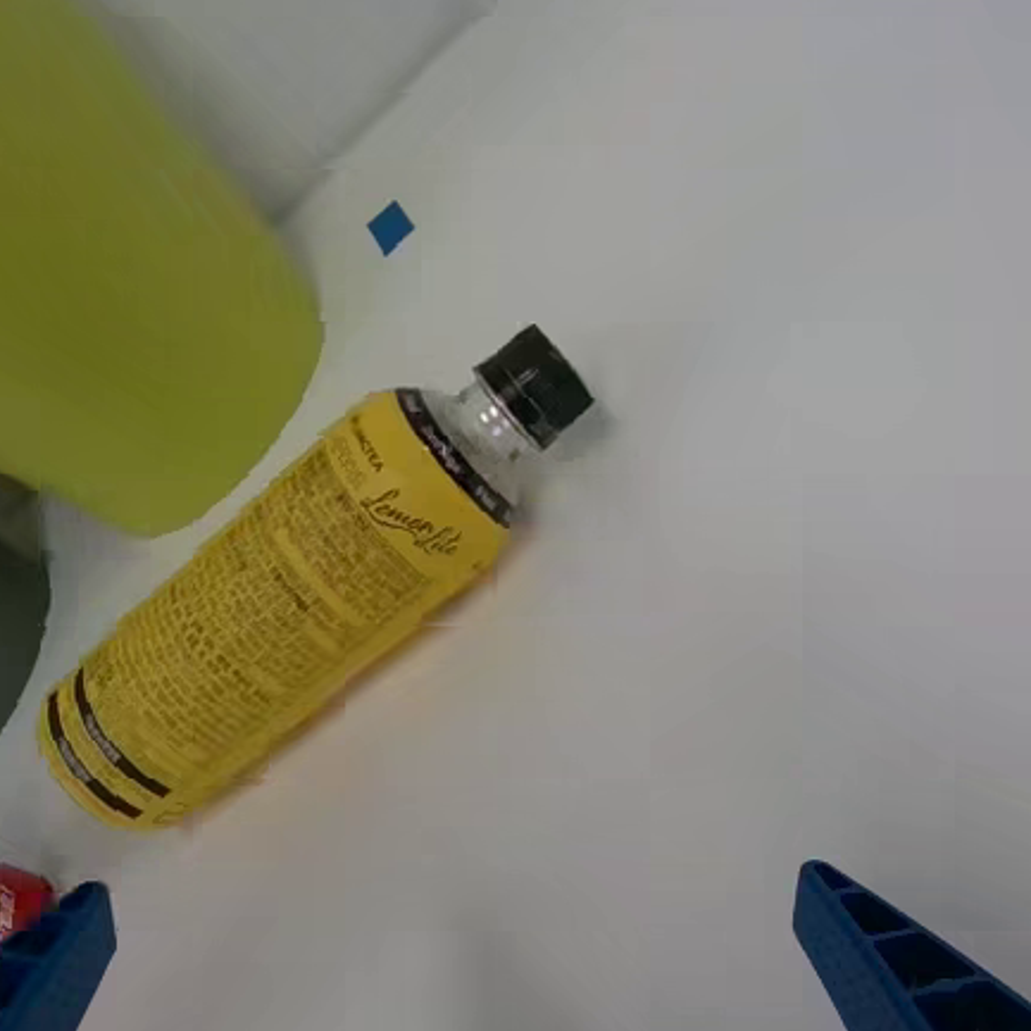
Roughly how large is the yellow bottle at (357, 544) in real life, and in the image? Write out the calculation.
True span: about 20.4 cm
Opposite edges: (76, 801), (562, 359)
Span in the image = sqrt((562 - 76)^2 + (801 - 359)^2) = 657 px
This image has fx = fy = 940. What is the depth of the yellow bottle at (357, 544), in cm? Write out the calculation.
Depth = focal length * true span / span in the image = 940 * 20.4 / 657 = 29.2 cm
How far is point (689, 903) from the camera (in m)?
0.216
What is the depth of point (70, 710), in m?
0.297
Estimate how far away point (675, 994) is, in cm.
20.9
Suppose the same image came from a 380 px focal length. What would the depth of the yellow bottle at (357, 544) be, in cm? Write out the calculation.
Depth = focal length * true span / span in the image = 380 * 20.4 / 657 = 11.8 cm
